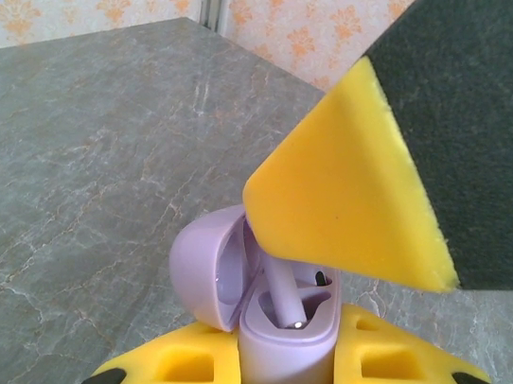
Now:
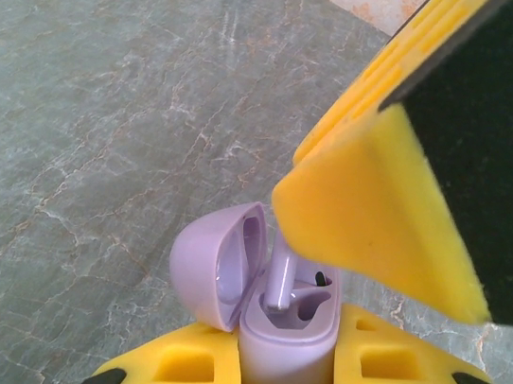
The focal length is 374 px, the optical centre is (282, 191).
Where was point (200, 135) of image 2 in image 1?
[169, 205]
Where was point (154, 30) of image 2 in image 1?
[127, 105]
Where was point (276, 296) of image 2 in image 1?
moved
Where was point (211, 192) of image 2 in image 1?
hidden
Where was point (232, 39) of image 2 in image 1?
[201, 112]
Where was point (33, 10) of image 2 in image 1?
[10, 89]
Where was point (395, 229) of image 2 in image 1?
moved
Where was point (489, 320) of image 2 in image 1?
on the gripper
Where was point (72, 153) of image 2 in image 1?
[41, 227]
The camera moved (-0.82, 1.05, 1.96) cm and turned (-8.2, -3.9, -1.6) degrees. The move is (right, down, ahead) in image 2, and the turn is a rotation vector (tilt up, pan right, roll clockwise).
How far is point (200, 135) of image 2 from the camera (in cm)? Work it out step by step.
Match in image 1: (169, 205)
Lens distortion: small
Corrected for the turn = (169, 205) rotated by (8.2, 3.9, 1.6) degrees = (196, 149)
Disparity in y = 149 − 135 = 14 px
Pixels from centre = 149 − 191 = -42 px
Depth = (focal length × move down − pixels from centre × move ahead) / disparity = (374 × 1.05 − (-42) × 1.96) / 14 = (392.7 − (-82.32)) / 14 = 475.02 / 14 = 33.9 cm
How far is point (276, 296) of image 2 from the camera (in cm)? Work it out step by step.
Match in image 1: it moved, so can't triangulate
Depth by eye ≈ 7.8 cm
